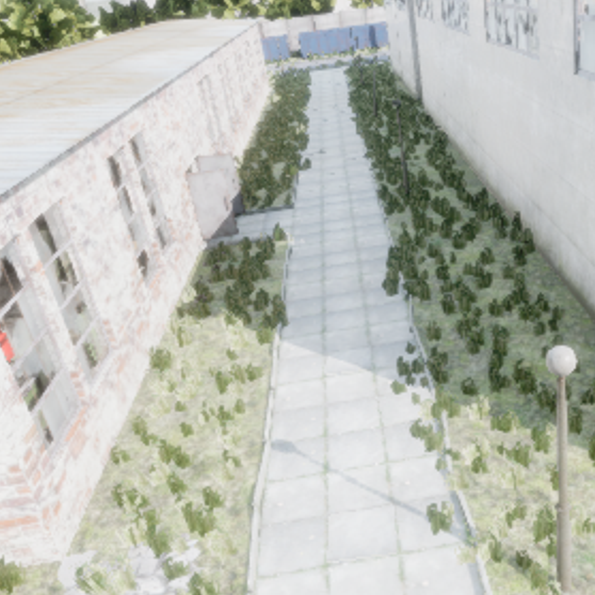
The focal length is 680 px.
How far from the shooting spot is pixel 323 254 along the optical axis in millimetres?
20163

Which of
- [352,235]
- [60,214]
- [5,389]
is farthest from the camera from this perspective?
[352,235]

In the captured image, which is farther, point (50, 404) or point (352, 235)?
point (352, 235)

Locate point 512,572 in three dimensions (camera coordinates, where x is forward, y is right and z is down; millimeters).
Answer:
(8456, 2831, 3595)

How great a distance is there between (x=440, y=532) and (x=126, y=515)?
458 cm

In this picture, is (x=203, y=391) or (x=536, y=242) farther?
(x=536, y=242)

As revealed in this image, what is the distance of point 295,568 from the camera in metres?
9.42

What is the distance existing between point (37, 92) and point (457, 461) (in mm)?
14833

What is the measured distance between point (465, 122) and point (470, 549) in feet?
65.7

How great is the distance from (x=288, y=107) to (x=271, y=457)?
3561 cm

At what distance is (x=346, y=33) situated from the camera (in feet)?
232

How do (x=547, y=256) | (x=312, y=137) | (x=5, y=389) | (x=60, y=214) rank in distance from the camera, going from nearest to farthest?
(x=5, y=389) → (x=60, y=214) → (x=547, y=256) → (x=312, y=137)

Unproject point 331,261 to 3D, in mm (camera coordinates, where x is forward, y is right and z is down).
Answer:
(19581, 1104, -1013)

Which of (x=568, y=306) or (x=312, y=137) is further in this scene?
(x=312, y=137)

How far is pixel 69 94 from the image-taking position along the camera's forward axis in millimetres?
18777

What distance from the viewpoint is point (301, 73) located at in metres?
59.1

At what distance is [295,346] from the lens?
15316 mm

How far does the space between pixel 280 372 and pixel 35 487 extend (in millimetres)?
5454

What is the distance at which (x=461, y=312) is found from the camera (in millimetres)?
15213

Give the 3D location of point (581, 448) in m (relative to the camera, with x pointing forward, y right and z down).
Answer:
(10.27, 4.56, 2.43)

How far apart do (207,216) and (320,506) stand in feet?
45.5

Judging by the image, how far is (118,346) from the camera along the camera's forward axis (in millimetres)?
14221

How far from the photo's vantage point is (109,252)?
48.1ft
